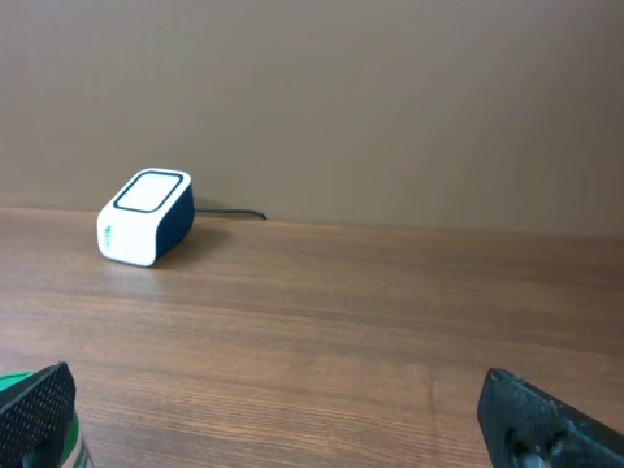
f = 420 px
Question: Tell me how far into the scene the point at <472, 35> sits, measured from the camera. I need it in centimeters. Answer in JSON.
Answer: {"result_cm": 51.4}

Question: Would you say the point at <508, 228> lies more than 100cm from where the camera is? Answer in JSON.
Answer: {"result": false}

Question: How far is the point at <135, 363> from where the picture was taken, in centimeters? Answer in JSON.
Answer: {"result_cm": 35.7}

